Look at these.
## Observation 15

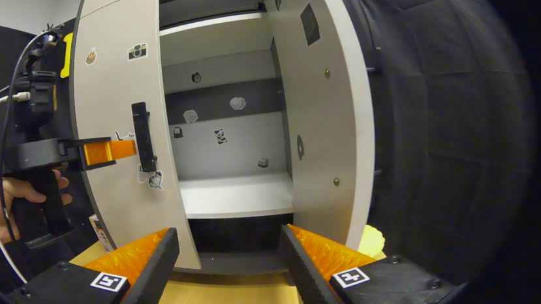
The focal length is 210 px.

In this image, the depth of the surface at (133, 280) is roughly 0.067 m.
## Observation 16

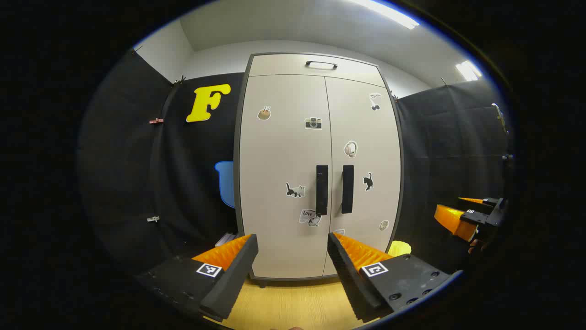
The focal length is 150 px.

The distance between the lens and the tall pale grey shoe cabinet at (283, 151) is 0.391 m.
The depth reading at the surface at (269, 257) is 0.387 m.
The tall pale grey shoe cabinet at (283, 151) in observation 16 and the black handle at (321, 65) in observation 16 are 0.400 m apart.
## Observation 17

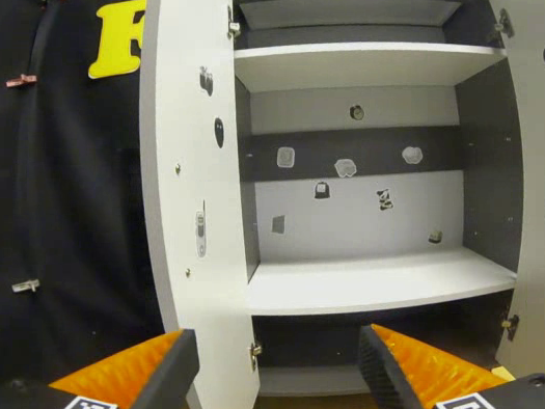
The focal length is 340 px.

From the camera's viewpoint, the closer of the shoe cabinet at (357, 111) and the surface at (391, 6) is the surface at (391, 6).
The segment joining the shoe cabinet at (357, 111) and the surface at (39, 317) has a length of 1.157 m.
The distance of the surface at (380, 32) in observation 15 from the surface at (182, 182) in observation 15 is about 1.144 m.
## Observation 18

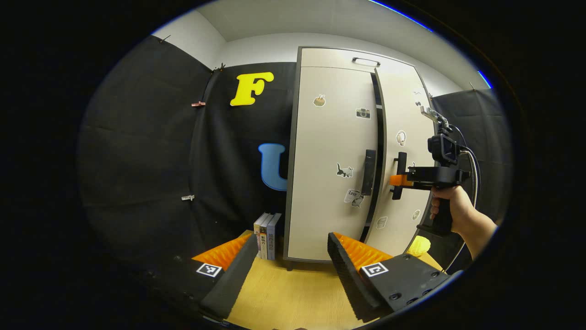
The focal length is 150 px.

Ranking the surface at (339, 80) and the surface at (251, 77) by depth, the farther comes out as the surface at (251, 77).
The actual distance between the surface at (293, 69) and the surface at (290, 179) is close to 0.897 m.
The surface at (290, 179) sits 0.447 m from the camera.
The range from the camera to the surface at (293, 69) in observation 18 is 0.812 m.
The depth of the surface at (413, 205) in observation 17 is 0.719 m.
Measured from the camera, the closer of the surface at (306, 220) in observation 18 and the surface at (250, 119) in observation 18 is the surface at (306, 220) in observation 18.
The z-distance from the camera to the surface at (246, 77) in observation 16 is 0.395 m.
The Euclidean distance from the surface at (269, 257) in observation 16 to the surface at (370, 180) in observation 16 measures 0.422 m.
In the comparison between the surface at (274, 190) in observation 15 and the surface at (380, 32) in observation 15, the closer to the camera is the surface at (274, 190) in observation 15.
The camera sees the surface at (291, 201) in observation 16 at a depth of 0.390 m.
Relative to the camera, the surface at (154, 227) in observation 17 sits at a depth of 0.235 m.
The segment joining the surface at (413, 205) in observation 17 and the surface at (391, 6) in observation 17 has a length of 0.504 m.
